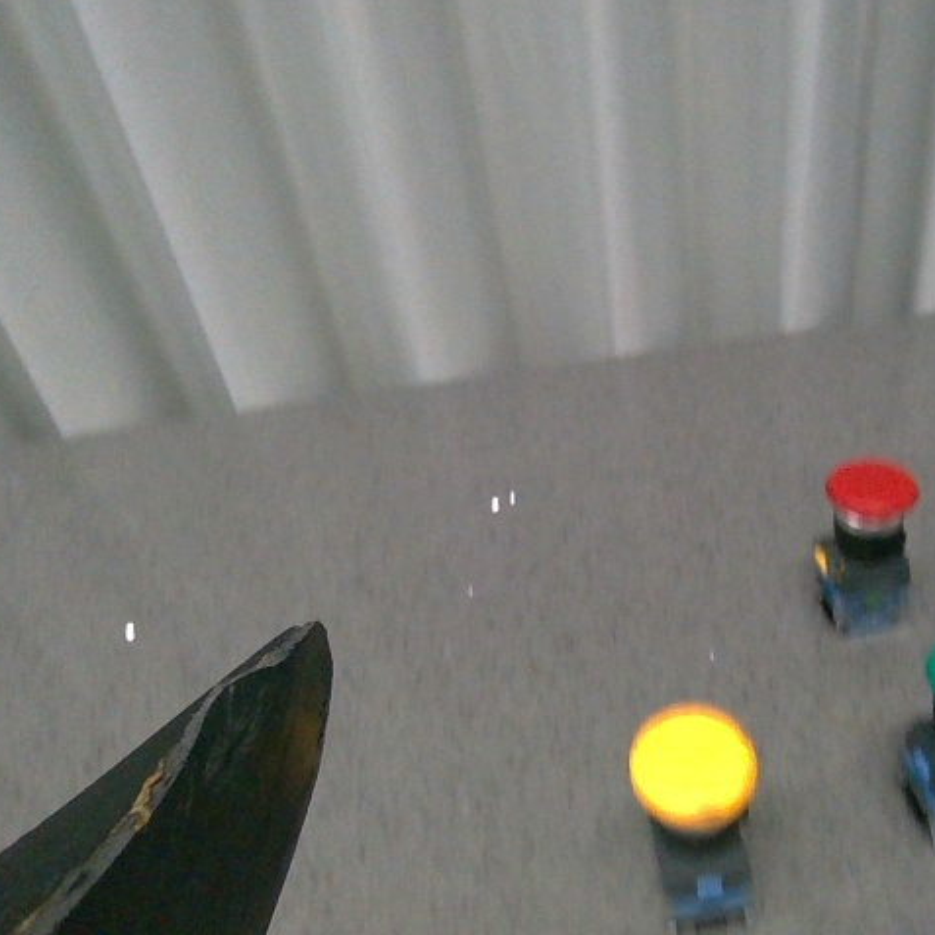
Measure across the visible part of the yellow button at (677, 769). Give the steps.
Physical size: about 3.8 cm
Opposite edges: (630, 769), (757, 769)
Apparent size = 757 - 630 = 127 px
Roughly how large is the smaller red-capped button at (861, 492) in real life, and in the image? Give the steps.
Physical size: about 3.6 cm
Opposite edges: (828, 492), (918, 492)
Apparent size = 918 - 828 = 90 px
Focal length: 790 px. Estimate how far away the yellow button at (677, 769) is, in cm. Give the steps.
Distance = focal length * physical size / apparent size = 790 * 3.8 / 127 = 23.6 cm
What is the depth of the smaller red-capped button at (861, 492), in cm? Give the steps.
Distance = focal length * physical size / apparent size = 790 * 3.6 / 90 = 31.6 cm
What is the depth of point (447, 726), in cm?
34.6
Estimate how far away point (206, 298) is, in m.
0.587
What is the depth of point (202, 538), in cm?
49.1
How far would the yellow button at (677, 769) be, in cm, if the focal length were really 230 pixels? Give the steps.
Distance = focal length * physical size / apparent size = 230 * 3.8 / 127 = 6.9 cm
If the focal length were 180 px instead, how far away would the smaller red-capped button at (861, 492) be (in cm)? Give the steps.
Distance = focal length * physical size / apparent size = 180 * 3.6 / 90 = 7.2 cm
